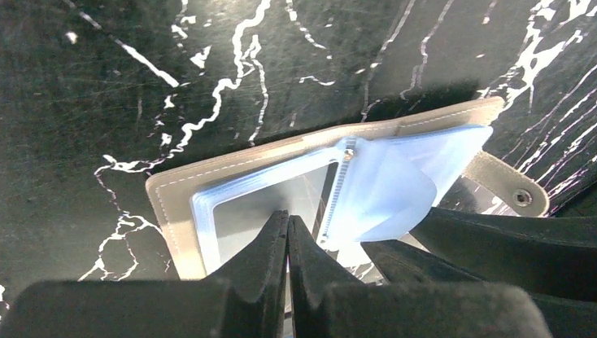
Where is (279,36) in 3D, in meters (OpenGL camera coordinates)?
(-0.005, 0.037, -0.100)

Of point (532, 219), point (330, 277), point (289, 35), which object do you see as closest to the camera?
point (330, 277)

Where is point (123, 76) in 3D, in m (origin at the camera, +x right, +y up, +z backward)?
(-0.045, 0.023, -0.089)

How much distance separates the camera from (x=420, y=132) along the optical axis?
15.6 centimetres

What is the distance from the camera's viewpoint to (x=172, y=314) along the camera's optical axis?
31 millimetres

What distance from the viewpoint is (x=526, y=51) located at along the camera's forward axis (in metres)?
0.16

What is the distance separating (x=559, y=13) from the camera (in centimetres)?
14.9

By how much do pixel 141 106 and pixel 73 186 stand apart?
3.6cm

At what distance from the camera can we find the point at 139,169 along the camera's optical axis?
114 millimetres

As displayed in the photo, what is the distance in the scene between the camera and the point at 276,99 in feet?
0.39

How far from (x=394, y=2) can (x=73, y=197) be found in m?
0.12

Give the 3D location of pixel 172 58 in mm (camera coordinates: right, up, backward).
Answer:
(-33, 29, -91)

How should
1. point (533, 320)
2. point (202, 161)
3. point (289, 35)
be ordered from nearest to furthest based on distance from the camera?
1. point (533, 320)
2. point (289, 35)
3. point (202, 161)

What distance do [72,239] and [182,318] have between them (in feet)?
0.39

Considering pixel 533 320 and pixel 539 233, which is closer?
pixel 533 320

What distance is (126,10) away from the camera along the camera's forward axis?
0.258ft

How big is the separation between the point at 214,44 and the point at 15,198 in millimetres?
75

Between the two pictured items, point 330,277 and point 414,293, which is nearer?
point 414,293

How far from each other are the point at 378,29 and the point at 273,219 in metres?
0.07

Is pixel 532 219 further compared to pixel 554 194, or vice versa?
pixel 554 194

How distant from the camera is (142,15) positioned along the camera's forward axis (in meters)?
0.08

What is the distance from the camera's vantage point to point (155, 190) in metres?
0.12

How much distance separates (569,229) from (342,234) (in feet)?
0.32
